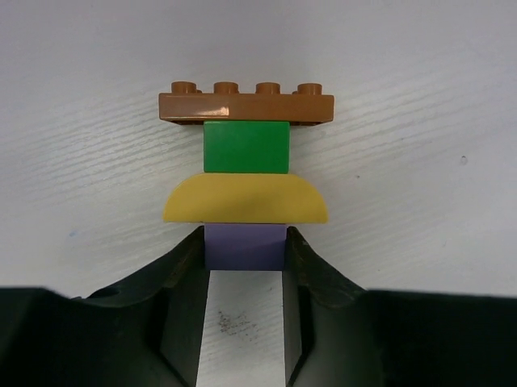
Width across the joined green brick @ (239, 147), please.
Answer:
1.9 centimetres
Between the lilac brick @ (236, 246) and the orange lego @ (186, 105), how far is it?
Answer:
5.6 centimetres
how big is the joined green brick @ (239, 147) lengthwise
Answer:
3.1 centimetres
